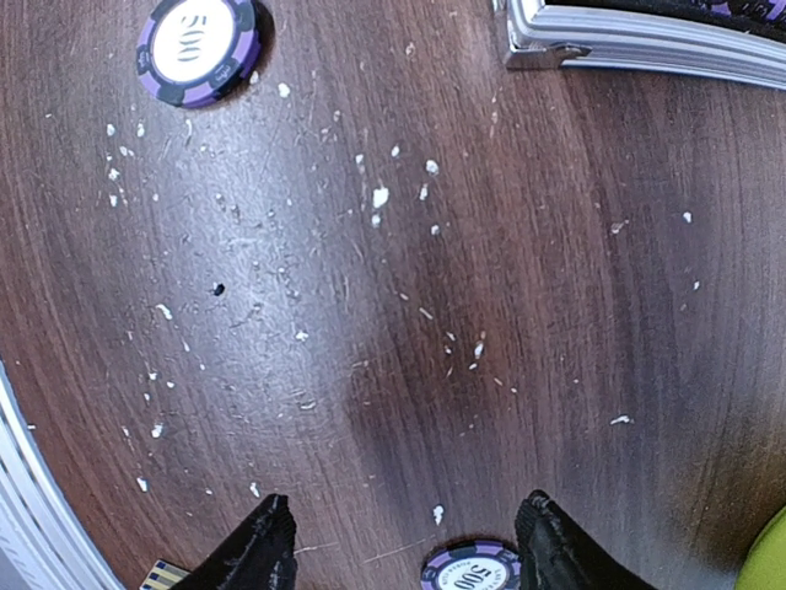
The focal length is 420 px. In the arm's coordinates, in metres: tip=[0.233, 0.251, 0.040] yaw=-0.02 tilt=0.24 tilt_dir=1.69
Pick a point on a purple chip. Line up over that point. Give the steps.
Purple chip: at (200, 46)
Going straight down, the gripper lands at: (408, 450)
Error right in the image: about -0.055 m
Error up in the image: about 0.122 m
Image right, in the arm's axes = (cos(yaw), sin(yaw)) = (cos(-0.02), sin(-0.02)) = (1.000, -0.020)
Image up, in the arm's axes = (-sin(yaw), cos(yaw)) = (0.020, 1.000)
Move = error right * image right + error up * image up = -0.055 * (1.000, -0.020) + 0.122 * (0.020, 1.000) = (-0.053, 0.123) m
Target = tip + move = (0.233, 0.251) + (-0.053, 0.123) = (0.180, 0.374) m
Length of the move = sqrt((-0.053)^2 + 0.123^2) = 0.134 m
Lined up to begin with (within 0.02 m)? 0.134 >= 0.02, so no
